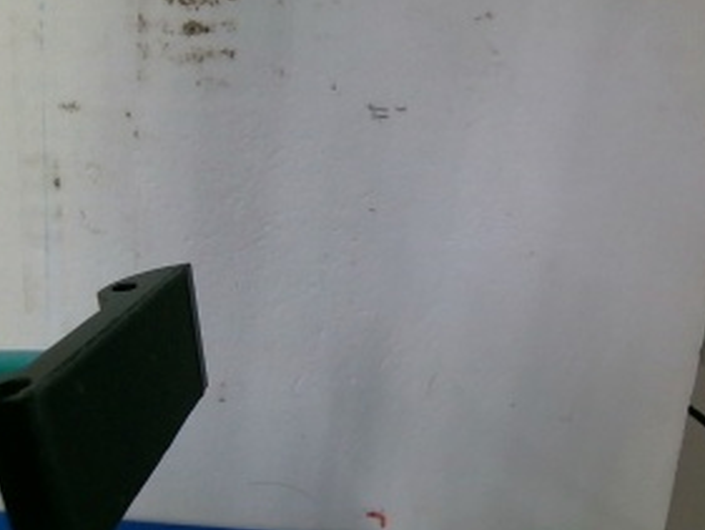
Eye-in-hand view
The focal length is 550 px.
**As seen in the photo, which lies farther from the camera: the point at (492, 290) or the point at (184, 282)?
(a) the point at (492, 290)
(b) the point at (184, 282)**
a

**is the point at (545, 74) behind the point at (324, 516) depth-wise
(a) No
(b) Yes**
a

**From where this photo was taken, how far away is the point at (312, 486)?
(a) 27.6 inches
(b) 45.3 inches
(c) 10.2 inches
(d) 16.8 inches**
c

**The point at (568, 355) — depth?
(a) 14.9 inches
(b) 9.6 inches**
b

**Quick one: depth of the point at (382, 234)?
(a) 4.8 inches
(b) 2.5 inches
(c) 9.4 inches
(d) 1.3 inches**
c

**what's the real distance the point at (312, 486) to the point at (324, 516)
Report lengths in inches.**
0.7 inches.

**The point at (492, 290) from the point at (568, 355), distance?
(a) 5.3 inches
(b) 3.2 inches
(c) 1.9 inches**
c

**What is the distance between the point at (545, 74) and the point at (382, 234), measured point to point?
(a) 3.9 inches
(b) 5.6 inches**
a

